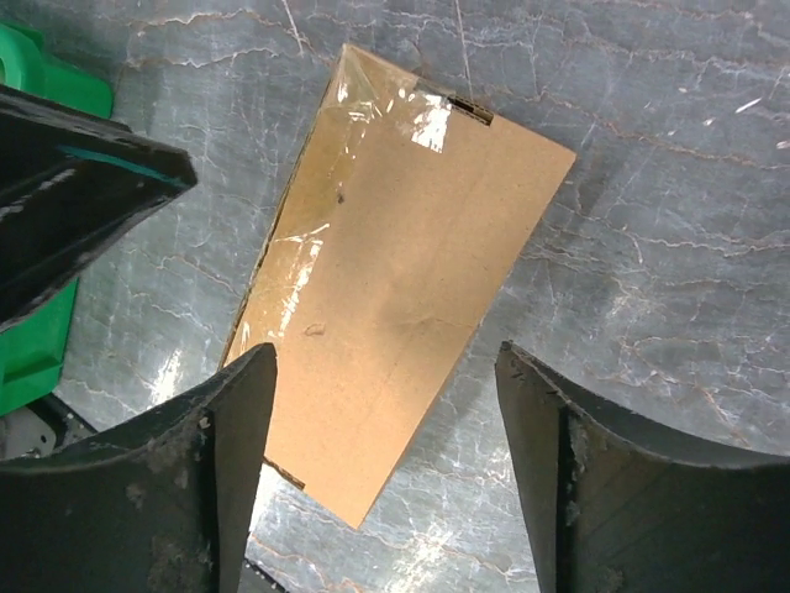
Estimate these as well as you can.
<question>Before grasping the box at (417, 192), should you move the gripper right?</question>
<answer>yes</answer>
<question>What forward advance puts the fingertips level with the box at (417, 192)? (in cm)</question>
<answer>5.9 centimetres or so.</answer>
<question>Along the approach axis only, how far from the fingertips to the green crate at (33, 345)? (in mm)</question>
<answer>The green crate at (33, 345) is 90 millimetres ahead.</answer>
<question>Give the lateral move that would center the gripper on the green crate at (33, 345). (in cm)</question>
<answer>Should be 22.3 centimetres left.</answer>
